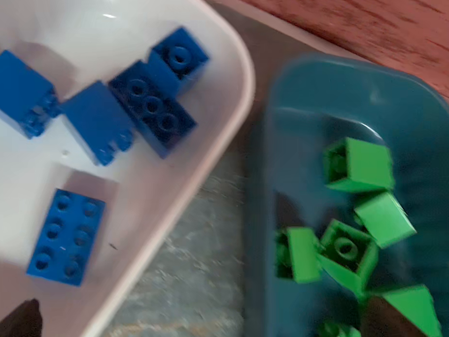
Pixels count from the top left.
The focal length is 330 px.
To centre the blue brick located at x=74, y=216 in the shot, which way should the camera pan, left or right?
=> left
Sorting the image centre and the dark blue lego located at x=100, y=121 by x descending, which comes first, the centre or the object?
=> the centre
